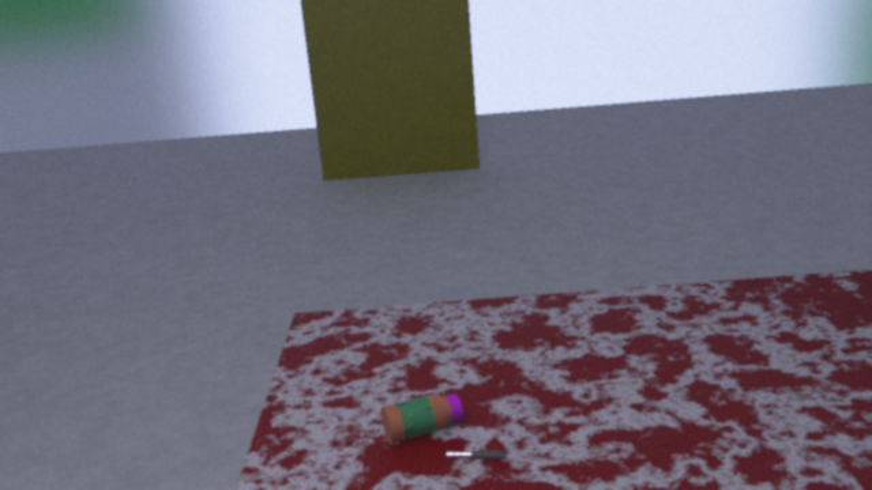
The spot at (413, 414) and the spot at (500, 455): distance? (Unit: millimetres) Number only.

112

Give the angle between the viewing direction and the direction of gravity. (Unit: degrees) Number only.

70

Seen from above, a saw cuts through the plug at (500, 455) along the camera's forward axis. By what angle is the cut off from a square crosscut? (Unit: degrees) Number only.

8

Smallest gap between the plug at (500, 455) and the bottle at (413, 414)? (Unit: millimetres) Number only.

43

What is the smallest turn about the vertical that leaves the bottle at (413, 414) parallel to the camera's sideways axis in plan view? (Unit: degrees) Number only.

20

